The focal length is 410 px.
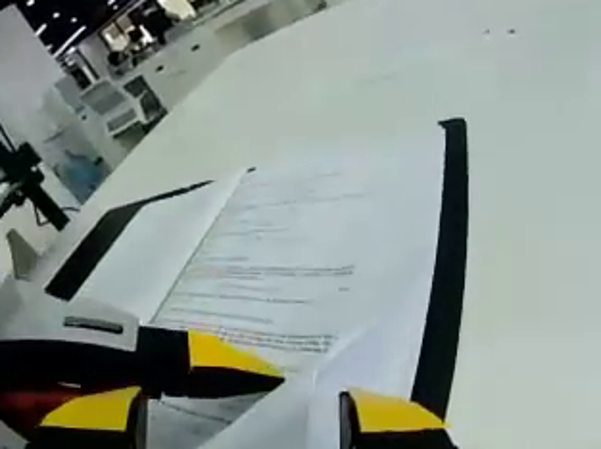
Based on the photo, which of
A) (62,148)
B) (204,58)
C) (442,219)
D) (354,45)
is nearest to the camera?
(442,219)

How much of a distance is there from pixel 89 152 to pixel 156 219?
3.79 meters

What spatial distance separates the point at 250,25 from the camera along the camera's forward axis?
2.78 meters

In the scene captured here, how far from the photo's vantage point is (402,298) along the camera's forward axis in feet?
0.61

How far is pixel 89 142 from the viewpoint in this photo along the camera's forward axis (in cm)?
347.6

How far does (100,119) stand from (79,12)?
277.6 cm

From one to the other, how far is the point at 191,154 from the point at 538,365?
0.50 meters

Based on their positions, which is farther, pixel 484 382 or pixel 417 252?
pixel 417 252

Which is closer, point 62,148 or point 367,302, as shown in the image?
point 367,302

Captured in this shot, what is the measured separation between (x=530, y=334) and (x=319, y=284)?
11.5 cm

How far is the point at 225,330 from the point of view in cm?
22.7

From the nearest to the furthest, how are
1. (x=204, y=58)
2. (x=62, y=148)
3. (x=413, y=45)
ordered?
(x=413, y=45)
(x=204, y=58)
(x=62, y=148)

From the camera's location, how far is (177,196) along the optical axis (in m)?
0.44

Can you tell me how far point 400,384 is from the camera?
155mm

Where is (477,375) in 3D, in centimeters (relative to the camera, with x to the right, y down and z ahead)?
(7.4, 6.0, 14.8)

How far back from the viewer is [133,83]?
295.8 centimetres

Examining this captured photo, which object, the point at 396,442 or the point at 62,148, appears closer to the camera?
the point at 396,442

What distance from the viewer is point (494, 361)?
0.15m

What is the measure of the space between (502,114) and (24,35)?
520.4cm

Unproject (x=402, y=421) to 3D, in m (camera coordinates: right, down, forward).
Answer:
(0.026, 0.046, 0.087)

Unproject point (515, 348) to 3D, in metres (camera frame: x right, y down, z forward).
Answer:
(0.091, 0.050, 0.147)

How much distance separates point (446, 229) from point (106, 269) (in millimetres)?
337

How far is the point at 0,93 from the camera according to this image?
326.6 centimetres
